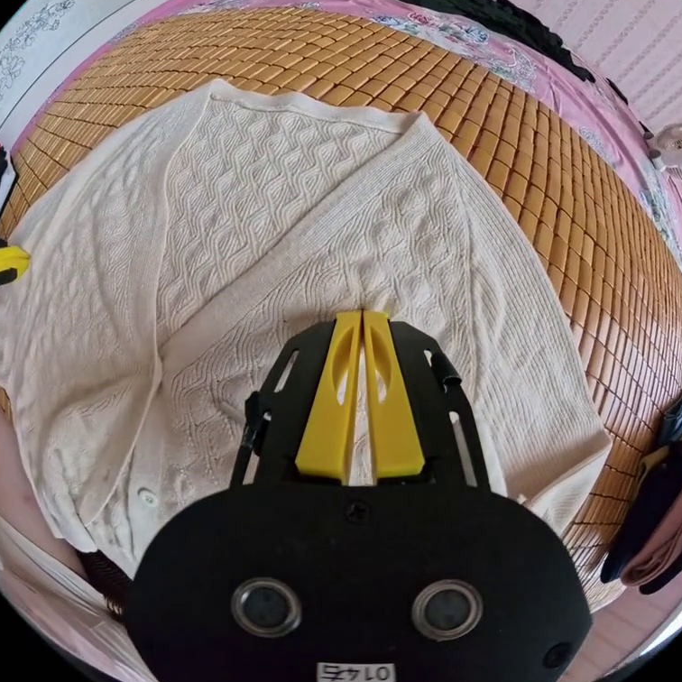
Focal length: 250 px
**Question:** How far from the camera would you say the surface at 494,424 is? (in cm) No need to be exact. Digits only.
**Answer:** 17

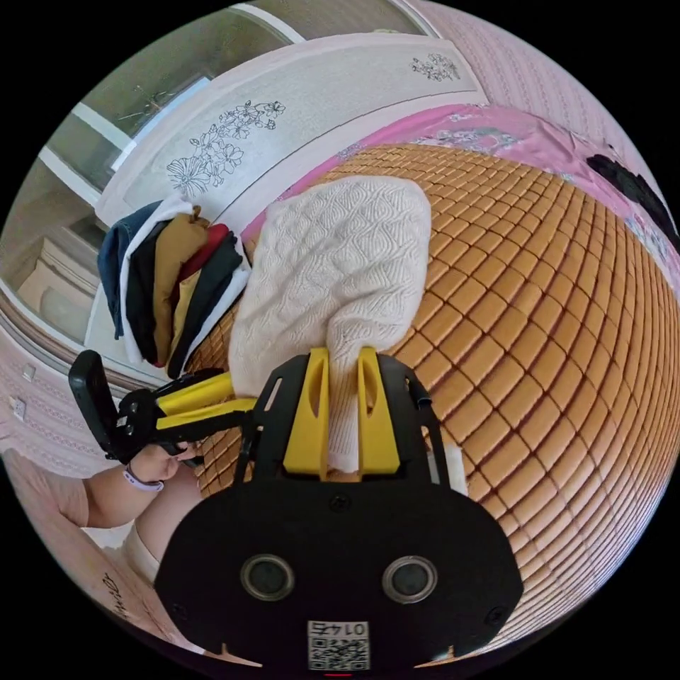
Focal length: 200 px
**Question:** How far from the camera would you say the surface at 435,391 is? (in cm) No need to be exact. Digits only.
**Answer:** 14

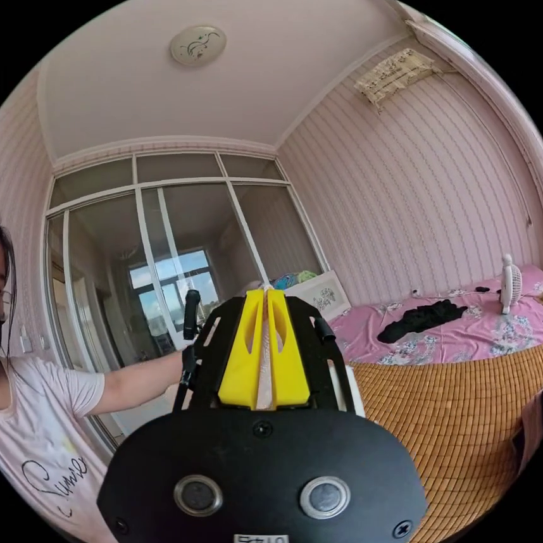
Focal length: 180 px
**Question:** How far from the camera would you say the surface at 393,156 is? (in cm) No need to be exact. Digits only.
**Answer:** 131

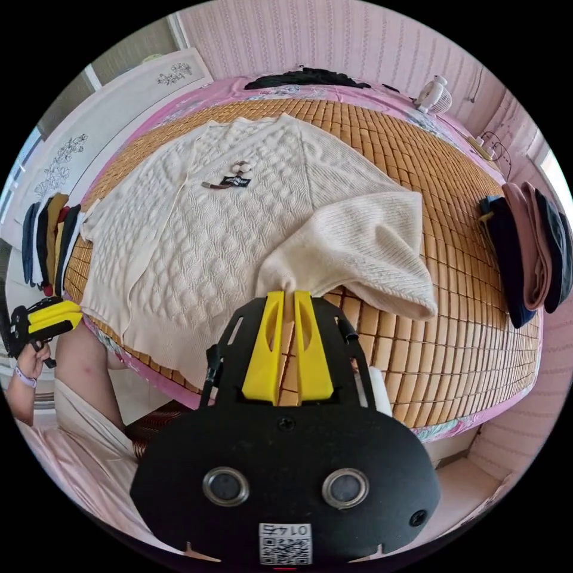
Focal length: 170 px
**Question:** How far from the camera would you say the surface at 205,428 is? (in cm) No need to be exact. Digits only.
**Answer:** 4

